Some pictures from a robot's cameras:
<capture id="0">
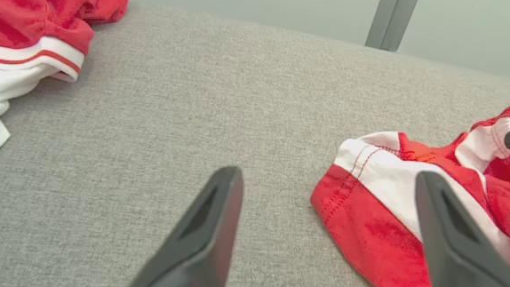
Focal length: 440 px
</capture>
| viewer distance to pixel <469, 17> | 734 millimeters |
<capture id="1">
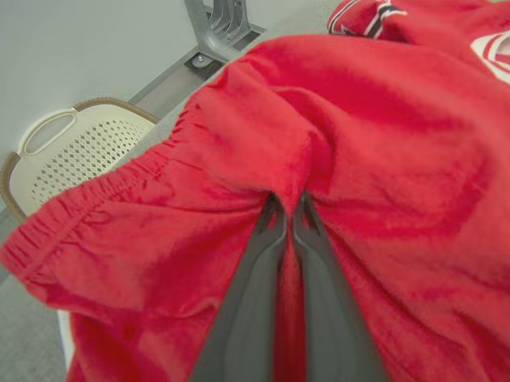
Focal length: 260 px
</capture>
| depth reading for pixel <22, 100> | 430 millimeters |
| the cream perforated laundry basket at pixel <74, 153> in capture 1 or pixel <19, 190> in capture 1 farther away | the cream perforated laundry basket at pixel <74, 153> in capture 1 |
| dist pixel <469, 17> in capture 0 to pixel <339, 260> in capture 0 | 679 millimeters |
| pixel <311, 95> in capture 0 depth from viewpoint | 334 millimeters |
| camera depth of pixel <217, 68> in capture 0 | 341 millimeters |
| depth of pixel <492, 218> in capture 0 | 202 millimeters |
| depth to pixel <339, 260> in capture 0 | 217 millimeters |
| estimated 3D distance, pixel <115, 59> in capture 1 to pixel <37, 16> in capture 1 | 142 millimeters |
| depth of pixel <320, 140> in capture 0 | 289 millimeters |
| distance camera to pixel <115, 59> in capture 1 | 517 millimeters |
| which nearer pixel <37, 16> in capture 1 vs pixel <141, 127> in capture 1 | pixel <37, 16> in capture 1 |
